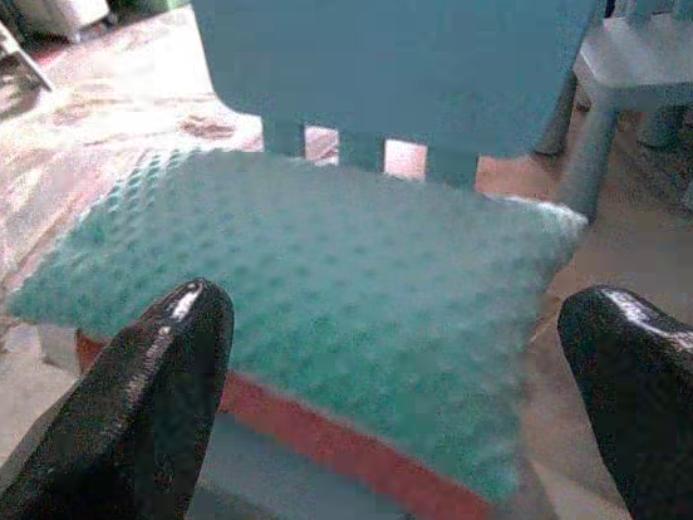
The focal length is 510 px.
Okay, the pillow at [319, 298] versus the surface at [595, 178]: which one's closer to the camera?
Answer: It looks like the pillow at [319, 298] is nearer.
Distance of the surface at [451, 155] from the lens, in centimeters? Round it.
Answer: Depth: 45 cm.
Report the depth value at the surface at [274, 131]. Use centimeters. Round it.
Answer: Roughly 54 cm.
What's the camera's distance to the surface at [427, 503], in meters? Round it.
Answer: It's 0.36 m away.
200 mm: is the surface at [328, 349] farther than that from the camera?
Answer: Yes
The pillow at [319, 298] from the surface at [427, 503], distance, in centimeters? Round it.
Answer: It's about 17 cm.
